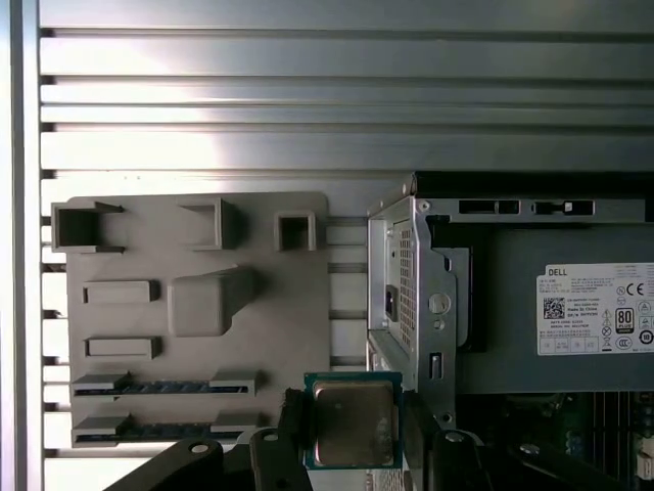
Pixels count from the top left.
point (230, 377) depth (inches): 13
depth reading for point (230, 210) (inches): 13
point (546, 137) to point (34, 80) straight line (inches): 17
camera-to-point (508, 132) distance (inches): 14
point (546, 137) depth from viewpoint (inches): 14
